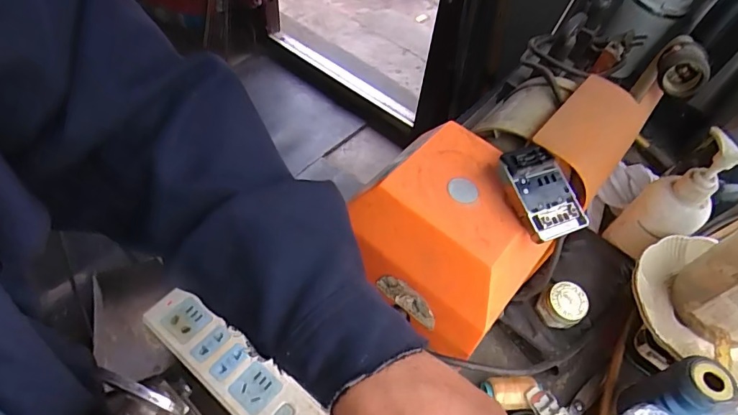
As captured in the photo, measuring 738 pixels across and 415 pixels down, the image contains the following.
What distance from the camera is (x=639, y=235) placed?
470 mm

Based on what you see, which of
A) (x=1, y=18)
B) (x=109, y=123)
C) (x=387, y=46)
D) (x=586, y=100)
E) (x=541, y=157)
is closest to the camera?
(x=1, y=18)

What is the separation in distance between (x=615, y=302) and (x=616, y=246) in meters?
0.065

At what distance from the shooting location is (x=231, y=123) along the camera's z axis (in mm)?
279

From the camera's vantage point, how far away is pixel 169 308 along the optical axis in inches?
16.00

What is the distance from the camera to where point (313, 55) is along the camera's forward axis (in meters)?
1.803

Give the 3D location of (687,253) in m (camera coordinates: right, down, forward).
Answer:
(0.304, 0.044, 0.446)

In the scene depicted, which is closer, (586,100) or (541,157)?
(541,157)

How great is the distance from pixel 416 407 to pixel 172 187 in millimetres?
167

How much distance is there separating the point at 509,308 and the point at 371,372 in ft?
0.882

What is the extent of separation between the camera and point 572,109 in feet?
1.290

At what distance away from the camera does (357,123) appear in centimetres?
159.4

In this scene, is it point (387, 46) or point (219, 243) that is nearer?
point (219, 243)

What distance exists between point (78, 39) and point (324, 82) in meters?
1.509

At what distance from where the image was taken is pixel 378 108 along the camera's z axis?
66.25 inches

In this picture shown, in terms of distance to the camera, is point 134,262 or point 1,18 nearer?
point 1,18

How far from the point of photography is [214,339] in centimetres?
40.1

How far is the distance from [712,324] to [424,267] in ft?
0.832

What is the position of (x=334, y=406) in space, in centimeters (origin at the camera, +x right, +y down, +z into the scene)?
(-1.6, 9.3, 21.7)

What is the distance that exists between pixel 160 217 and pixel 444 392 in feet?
0.595

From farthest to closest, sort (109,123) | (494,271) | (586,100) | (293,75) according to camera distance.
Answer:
(293,75) → (586,100) → (494,271) → (109,123)

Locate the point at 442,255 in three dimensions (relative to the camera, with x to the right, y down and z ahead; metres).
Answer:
(0.054, 0.035, 0.339)

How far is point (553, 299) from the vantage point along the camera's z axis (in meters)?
0.428
